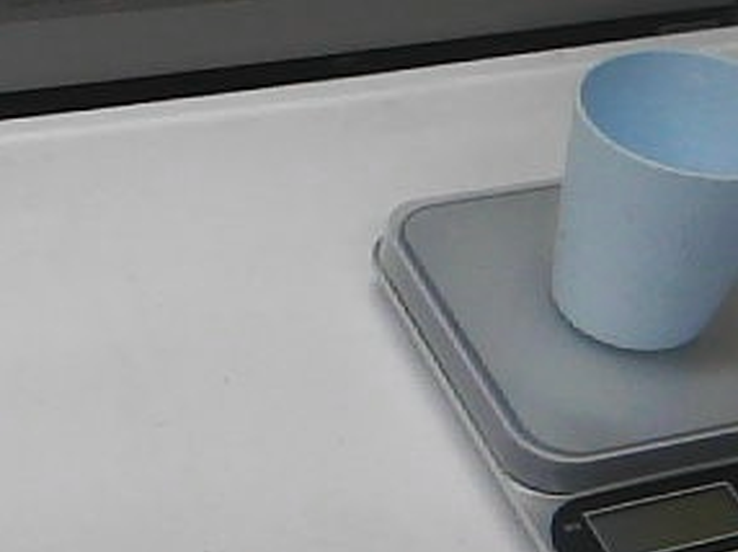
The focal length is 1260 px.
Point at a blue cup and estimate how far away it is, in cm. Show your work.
Position in the image: (690, 148)
Edge pixels: (652, 350), (707, 56)
Span in the image = √((707 - 652)² + (350 - 56)²) = 299 px
True span ≈ 10.0 cm
Distance from the camera = focal length × true span / span in the image = 1260 × 10.0 / 299 = 42.1 cm
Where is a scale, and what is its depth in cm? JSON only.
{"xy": [718, 475], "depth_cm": 42.8}
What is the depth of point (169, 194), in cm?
56.5
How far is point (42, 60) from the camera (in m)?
0.595
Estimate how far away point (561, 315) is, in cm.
45.8
